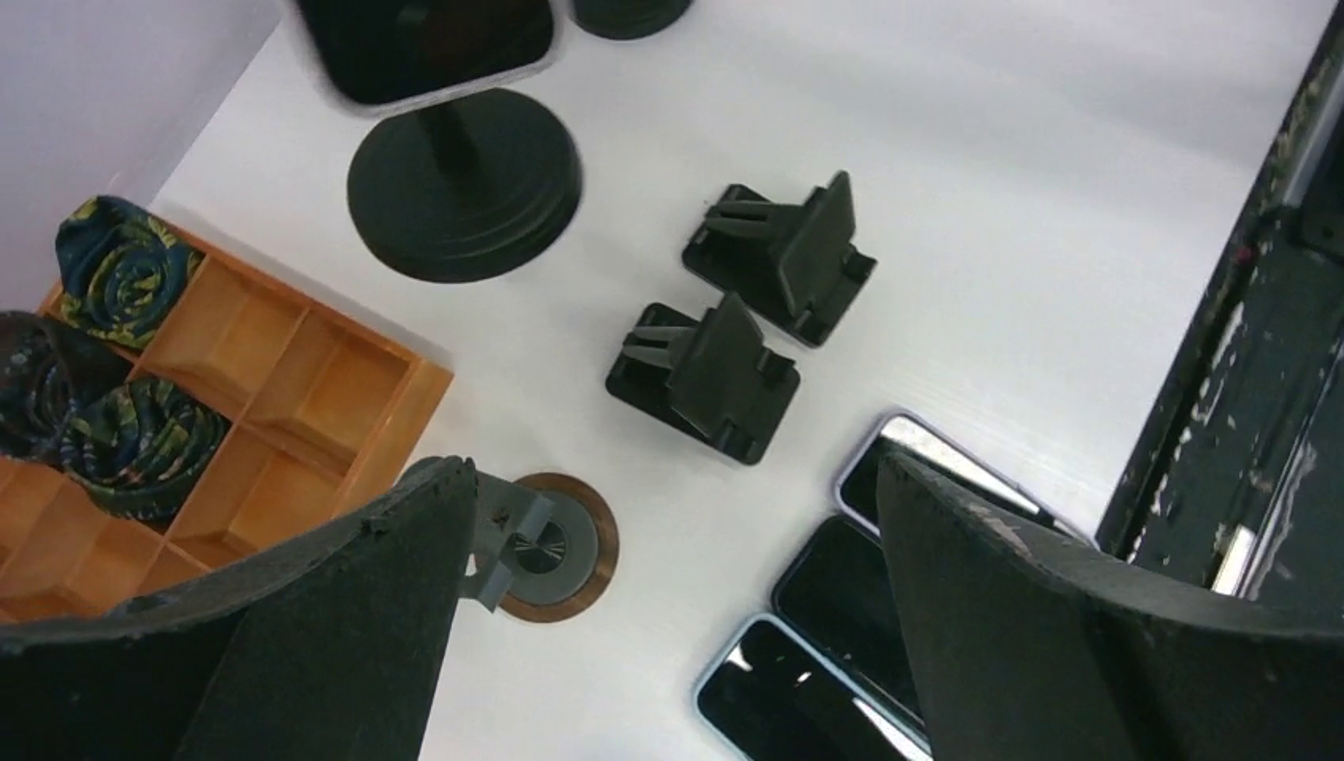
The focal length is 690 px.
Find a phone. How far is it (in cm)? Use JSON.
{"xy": [782, 704], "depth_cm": 40.1}
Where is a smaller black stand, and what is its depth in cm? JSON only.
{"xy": [698, 373], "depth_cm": 35.4}
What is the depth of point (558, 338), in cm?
46.9
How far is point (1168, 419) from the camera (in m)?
0.42
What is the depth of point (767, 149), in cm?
48.4
